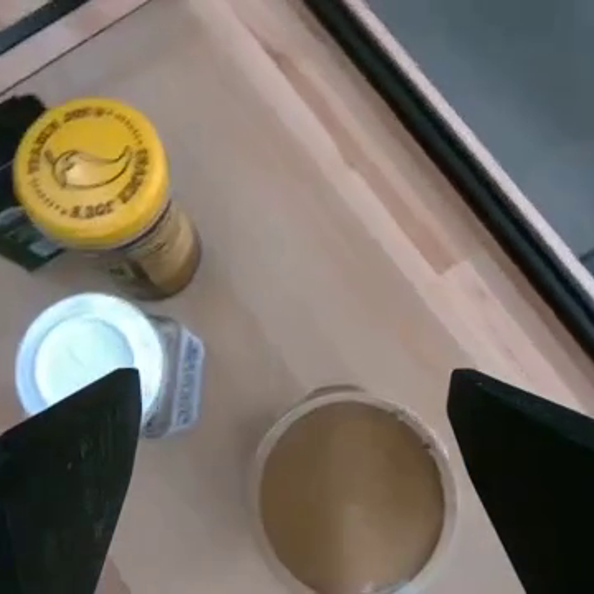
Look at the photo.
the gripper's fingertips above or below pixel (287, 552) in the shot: above
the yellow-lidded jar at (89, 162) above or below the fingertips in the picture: above
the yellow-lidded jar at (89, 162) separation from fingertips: 4.1 in
